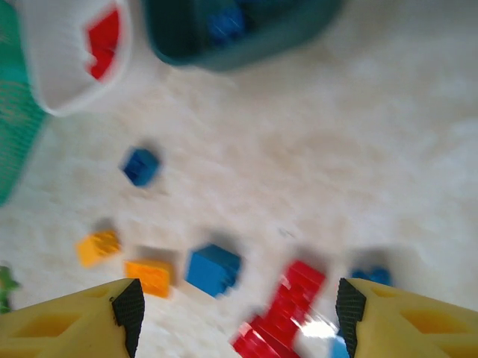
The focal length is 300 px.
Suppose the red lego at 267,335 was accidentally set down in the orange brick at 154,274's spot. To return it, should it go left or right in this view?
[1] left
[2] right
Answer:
2
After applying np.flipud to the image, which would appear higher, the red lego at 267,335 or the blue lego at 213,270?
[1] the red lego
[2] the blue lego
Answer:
1
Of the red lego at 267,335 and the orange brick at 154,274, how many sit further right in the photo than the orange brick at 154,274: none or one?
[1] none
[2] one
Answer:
2
